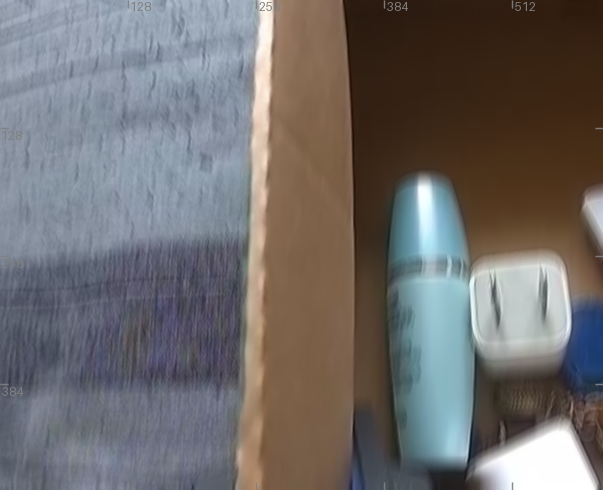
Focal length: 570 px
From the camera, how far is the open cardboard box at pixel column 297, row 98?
0.099 m
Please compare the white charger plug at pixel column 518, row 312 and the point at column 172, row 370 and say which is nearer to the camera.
The white charger plug at pixel column 518, row 312
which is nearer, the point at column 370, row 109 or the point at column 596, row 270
The point at column 596, row 270
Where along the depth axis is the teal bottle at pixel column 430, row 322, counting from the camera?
0.156 m
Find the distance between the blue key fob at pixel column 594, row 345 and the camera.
0.162 m
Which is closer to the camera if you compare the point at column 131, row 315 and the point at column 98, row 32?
The point at column 131, row 315
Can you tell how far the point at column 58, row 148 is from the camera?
0.244 m
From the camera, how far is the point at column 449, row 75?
0.222 m
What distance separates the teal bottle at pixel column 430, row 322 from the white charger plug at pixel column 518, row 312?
0.025 m
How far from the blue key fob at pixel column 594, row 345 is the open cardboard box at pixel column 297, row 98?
0.126 m
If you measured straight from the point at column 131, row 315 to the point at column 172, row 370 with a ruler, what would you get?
0.027 m
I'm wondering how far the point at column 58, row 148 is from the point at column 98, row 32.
0.076 m
